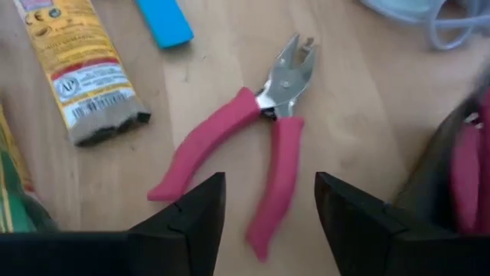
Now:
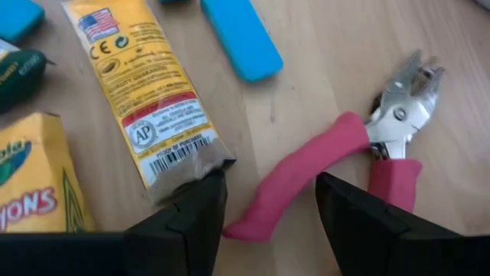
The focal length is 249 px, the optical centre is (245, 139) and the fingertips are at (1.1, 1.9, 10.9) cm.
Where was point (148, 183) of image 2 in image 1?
[70, 126]
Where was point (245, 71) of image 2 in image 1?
[161, 42]
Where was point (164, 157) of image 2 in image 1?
[85, 105]
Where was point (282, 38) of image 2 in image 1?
[198, 18]
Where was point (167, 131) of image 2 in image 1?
[89, 85]
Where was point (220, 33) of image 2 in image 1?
[143, 12]
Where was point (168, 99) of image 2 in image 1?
[92, 61]
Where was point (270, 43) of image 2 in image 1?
[183, 18]
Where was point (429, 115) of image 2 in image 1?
[306, 83]
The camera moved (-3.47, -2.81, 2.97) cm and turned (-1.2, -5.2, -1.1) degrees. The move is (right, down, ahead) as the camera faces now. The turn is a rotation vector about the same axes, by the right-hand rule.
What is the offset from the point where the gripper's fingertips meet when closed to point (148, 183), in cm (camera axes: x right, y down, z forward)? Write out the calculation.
Match in image 1: (70, 126)
Lens distortion: small
Without the rotation = (70, 126) rotated by (1.2, 5.2, 1.1) degrees = (102, 119)
Shift in y = 119 - 183 = -64 px
Pixels from centre = 119 - 139 = -20 px
Depth = (focal length * move down - pixels from centre * move ahead) / shift = (249 * (-2.81) - (-20) * 2.97) / (-64) = (-699.69 - (-59.4)) / (-64) = -640.29 / (-64) = 10.0 cm
Right of the camera = (x - centre x) * depth / focal length = (148 - 245) * 10.0 / 249 = -3.9 cm
Down from the camera = (y - centre y) * depth / focal length = (183 - 139) * 10.0 / 249 = 1.8 cm
Offset = (right, down, depth) - fingertips = (-3.9, 1.8, 10.0) - (1.1, 1.9, 10.9) = (-5.0, -0.1, -0.9) cm
If I closed now, would that point be between the fingertips? maybe
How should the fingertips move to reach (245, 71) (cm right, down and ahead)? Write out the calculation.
Match in image 1: (161, 42)
Lens distortion: small
Without the rotation = (161, 42) rotated by (1.2, 5.2, 1.1) degrees = (187, 37)
Shift in x = 187 - 245 = -58 px
Pixels from centre = 187 - 245 = -58 px
Depth = (focal length * move right - pixels from centre * move ahead) / shift = (249 * (-3.47) - (-58) * 2.97) / (-58) = (-864.03 - (-172.26)) / (-58) = -691.77 / (-58) = 11.9 cm
Right of the camera = (x - centre x) * depth / focal length = (245 - 245) * 11.9 / 249 = 0.0 cm
Down from the camera = (y - centre y) * depth / focal length = (71 - 139) * 11.9 / 249 = -3.2 cm
Offset = (right, down, depth) - fingertips = (0.0, -3.2, 11.9) - (1.1, 1.9, 10.9) = (-1.1, -5.1, 1.0) cm
If I closed now, would that point be between the fingertips? no
